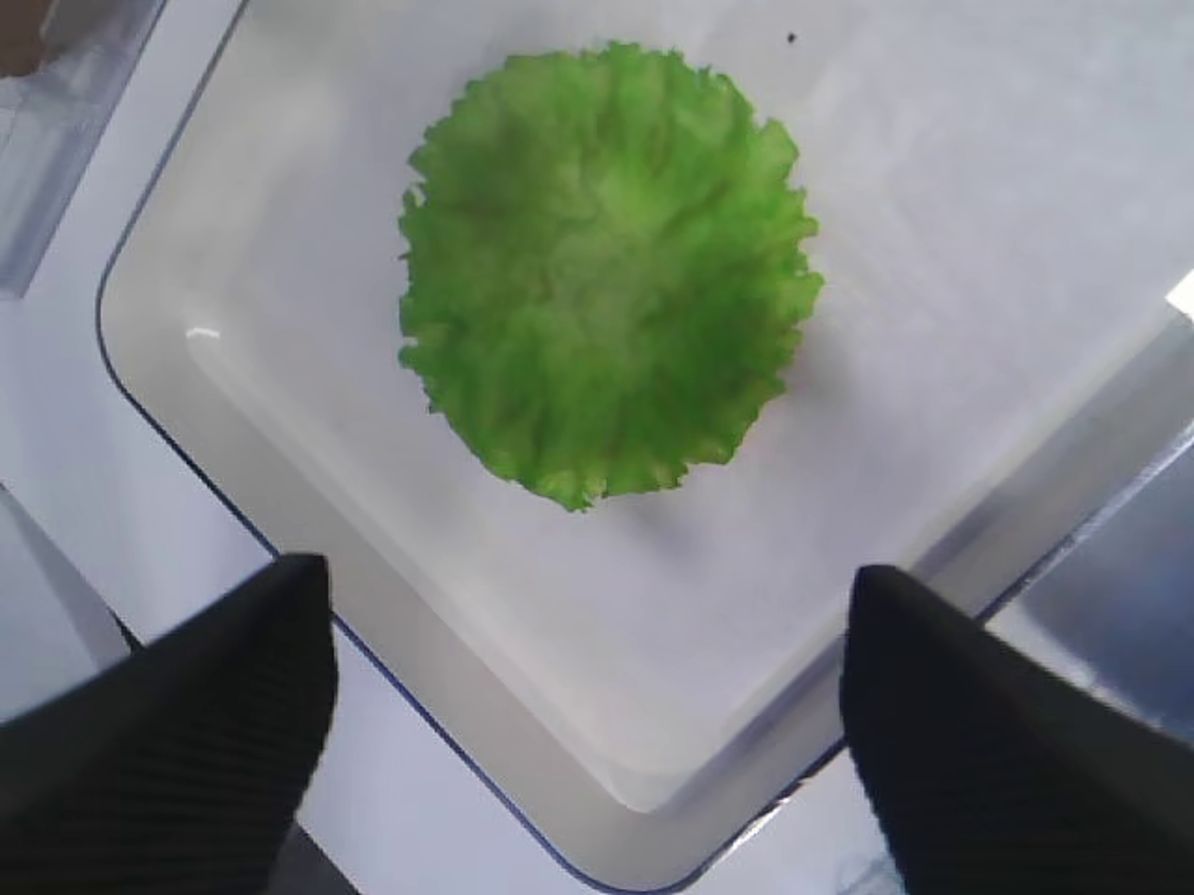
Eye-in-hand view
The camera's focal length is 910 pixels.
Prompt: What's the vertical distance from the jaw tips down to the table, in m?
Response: The drop is 0.131 metres.

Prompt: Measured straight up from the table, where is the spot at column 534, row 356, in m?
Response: It's 0.023 metres up.

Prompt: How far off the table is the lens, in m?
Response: It's 0.240 metres up.

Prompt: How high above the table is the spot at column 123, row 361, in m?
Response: Its height is 0.023 metres.

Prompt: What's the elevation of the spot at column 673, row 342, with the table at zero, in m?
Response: Its height is 0.024 metres.

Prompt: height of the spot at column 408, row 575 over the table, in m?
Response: It's 0.000 metres up.

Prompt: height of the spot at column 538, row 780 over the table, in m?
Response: It's 0.016 metres up.

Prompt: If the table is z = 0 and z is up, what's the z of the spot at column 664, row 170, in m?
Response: It's 0.024 metres up.

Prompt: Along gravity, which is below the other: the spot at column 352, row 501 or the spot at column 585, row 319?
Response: The spot at column 352, row 501 is lower.

